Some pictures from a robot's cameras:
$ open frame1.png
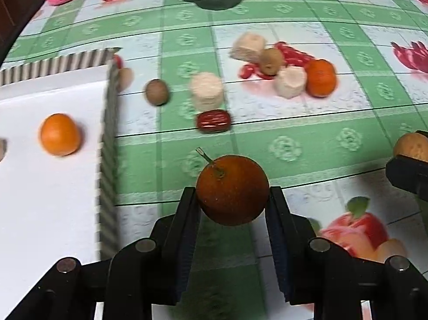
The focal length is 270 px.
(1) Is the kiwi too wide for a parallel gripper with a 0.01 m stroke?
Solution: Yep.
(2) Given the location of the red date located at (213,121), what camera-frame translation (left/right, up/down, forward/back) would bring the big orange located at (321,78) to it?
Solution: Left by 0.088 m, down by 0.037 m and back by 0.014 m.
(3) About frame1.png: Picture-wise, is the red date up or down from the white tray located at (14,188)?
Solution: Up.
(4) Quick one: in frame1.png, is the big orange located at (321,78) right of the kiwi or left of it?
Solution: Right.
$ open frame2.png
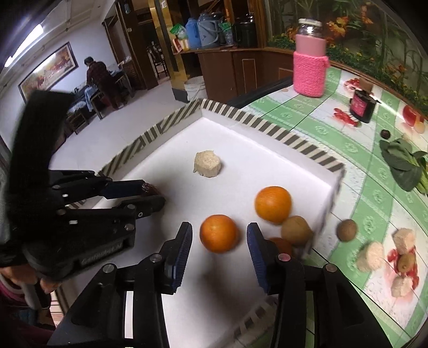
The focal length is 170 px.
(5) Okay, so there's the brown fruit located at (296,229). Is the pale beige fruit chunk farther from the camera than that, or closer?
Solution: Farther.
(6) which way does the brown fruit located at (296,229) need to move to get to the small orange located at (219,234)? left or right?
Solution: Left.
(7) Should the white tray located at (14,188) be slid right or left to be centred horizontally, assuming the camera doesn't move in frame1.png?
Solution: Right.
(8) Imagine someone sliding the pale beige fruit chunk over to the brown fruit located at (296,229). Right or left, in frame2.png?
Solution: Right.
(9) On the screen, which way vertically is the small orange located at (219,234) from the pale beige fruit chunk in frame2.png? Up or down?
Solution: Down.
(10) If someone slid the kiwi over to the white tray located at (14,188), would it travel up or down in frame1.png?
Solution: Down.
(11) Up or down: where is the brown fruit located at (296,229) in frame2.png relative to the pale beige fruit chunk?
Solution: Down.
